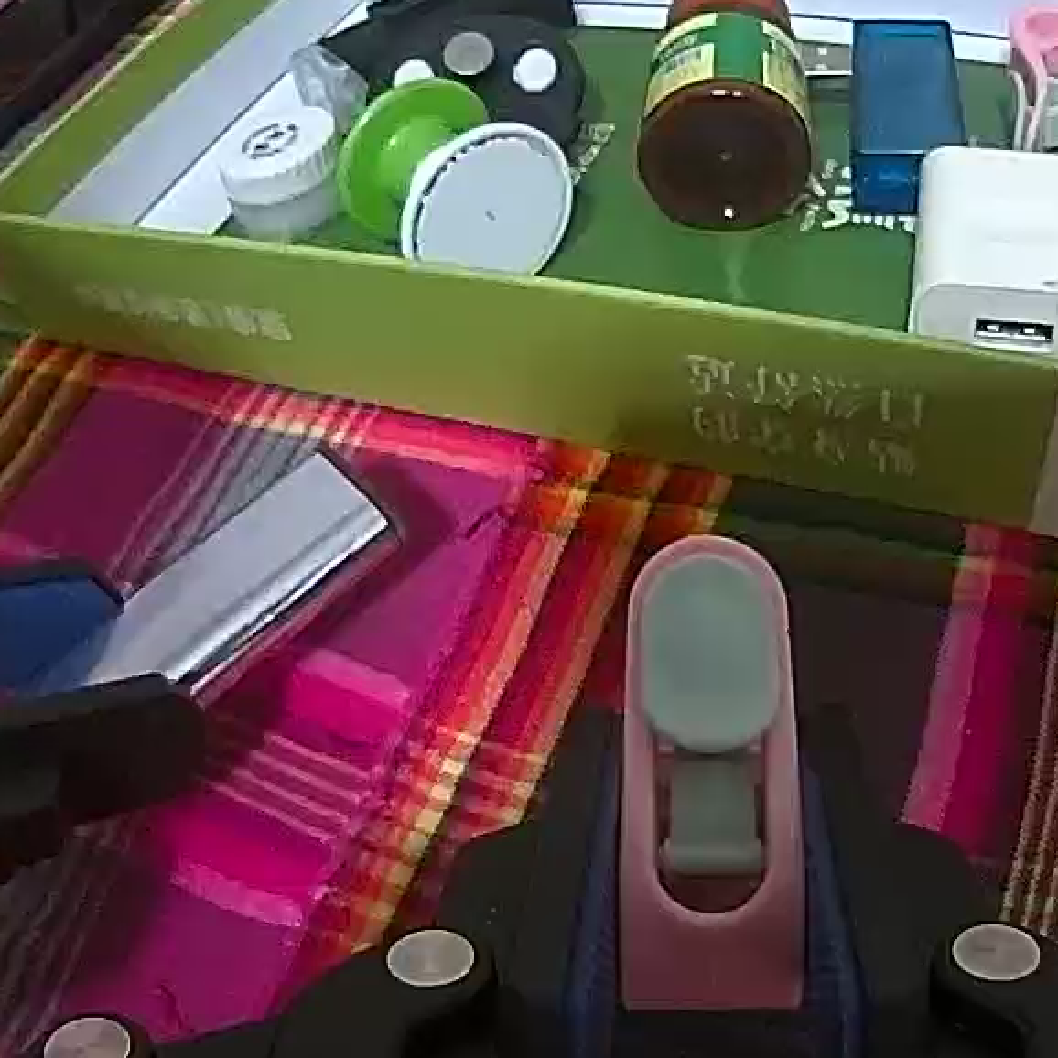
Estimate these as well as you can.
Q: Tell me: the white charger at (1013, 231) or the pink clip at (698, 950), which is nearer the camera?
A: The pink clip.
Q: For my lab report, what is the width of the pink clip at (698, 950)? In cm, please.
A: 1.7 cm.
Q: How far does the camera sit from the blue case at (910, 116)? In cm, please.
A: 20.3 cm.
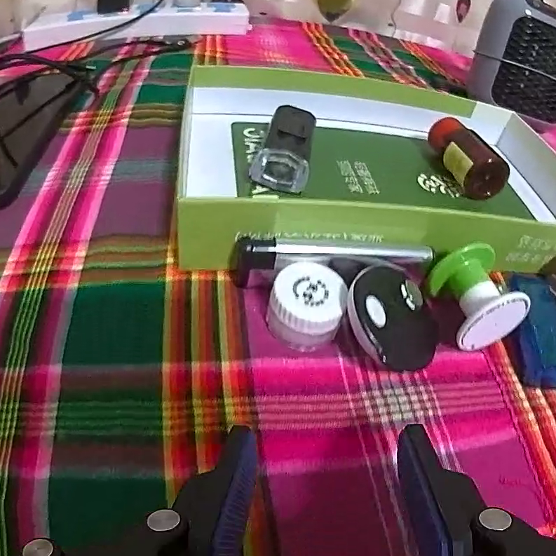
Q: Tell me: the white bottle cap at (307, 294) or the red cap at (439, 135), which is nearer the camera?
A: The white bottle cap.
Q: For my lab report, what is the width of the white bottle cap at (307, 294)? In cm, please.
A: 2.5 cm.
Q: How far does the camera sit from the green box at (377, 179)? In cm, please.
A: 23.0 cm.
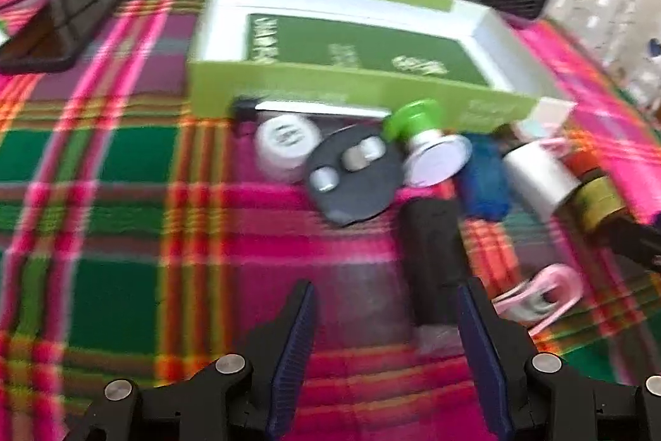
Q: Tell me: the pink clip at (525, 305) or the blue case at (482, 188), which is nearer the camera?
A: The pink clip.
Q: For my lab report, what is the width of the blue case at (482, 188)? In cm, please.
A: 2.8 cm.
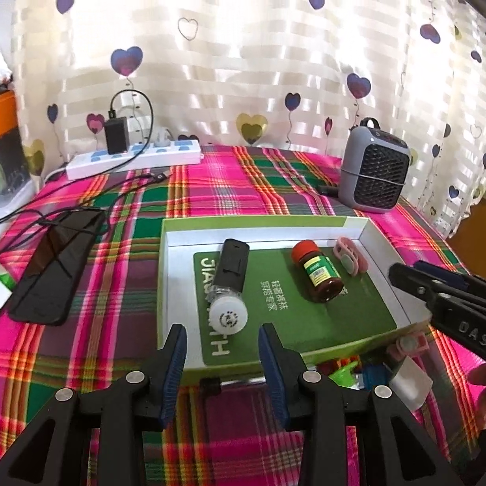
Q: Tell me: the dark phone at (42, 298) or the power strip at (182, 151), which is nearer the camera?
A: The dark phone.
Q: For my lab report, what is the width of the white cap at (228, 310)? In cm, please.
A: 2.7 cm.
